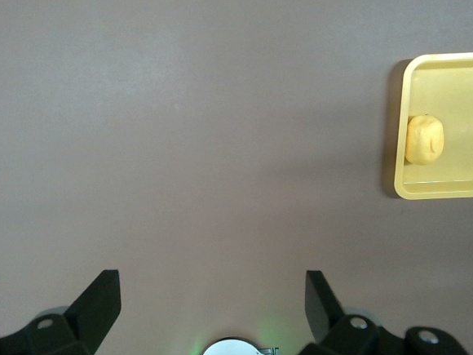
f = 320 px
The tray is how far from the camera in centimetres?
57.0 centimeters.

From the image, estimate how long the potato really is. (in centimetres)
9.0 centimeters.

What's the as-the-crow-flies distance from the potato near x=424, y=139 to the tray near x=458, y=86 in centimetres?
12.3 centimeters.

